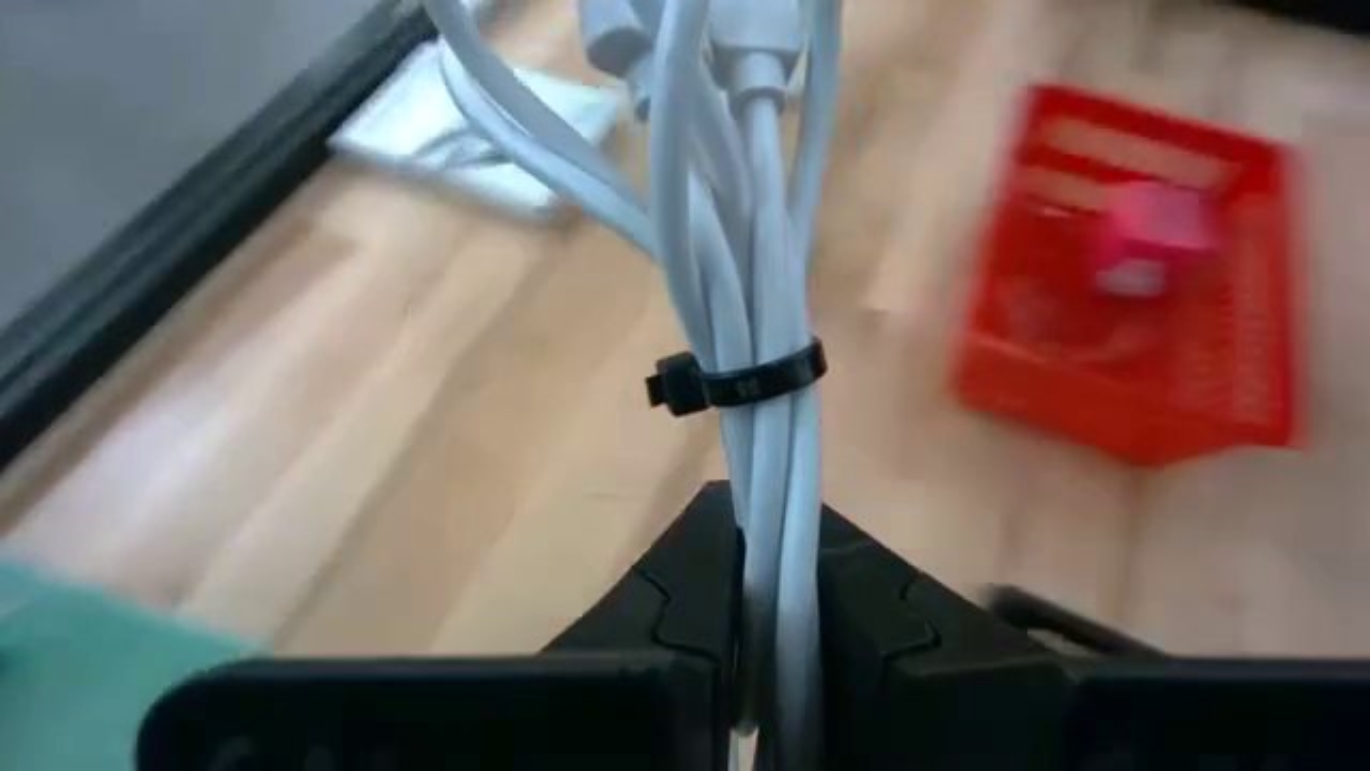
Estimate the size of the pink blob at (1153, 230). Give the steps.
True size ≈ 4.8 cm
Edge pixels: (1153, 183), (1153, 296)
Size in the image = 296 - 183 = 113 px
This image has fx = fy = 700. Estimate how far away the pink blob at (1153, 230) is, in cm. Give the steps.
Distance from the camera = focal length * true size / size in the image = 700 * 4.8 / 113 = 29.7 cm
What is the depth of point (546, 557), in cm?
24.8
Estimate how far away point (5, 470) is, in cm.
25.9
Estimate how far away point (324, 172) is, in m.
0.340
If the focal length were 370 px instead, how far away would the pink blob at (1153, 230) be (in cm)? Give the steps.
Distance from the camera = focal length * true size / size in the image = 370 * 4.8 / 113 = 15.7 cm
